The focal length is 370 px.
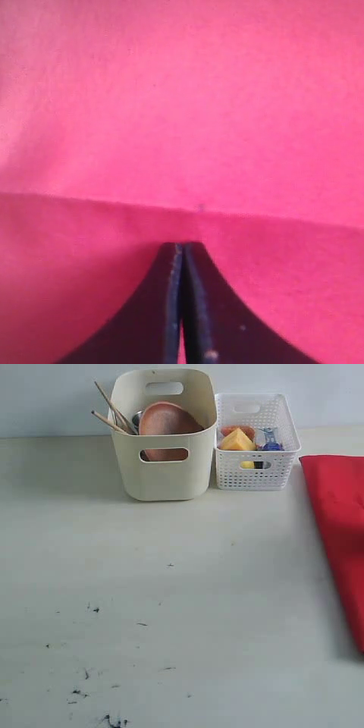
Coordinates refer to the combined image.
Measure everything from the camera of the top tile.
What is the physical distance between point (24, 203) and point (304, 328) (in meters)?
0.10

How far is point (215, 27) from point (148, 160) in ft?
0.16

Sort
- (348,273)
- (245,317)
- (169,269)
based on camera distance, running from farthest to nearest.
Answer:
(348,273) > (169,269) > (245,317)

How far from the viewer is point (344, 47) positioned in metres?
0.12

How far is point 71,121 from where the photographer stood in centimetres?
12.4

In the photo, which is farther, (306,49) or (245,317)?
(306,49)

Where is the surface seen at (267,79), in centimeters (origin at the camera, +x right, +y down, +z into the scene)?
(2.8, -3.4, 12.2)

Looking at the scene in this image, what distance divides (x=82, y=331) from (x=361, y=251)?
92 mm

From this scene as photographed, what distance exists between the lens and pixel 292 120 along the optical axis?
0.398 ft

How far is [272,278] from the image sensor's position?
0.394 ft

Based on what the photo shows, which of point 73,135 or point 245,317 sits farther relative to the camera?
point 73,135

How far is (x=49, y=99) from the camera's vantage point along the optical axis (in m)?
0.12

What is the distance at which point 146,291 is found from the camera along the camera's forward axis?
3.45 inches

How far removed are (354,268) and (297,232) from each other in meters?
0.02

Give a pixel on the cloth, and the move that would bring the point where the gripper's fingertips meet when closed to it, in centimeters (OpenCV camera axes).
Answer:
(242, 113), offset (1.9, -5.1, 0.0)

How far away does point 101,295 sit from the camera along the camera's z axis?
12.3cm

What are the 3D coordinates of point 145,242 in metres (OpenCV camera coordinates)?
(-0.012, 0.020, 0.123)

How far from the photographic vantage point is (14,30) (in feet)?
0.40
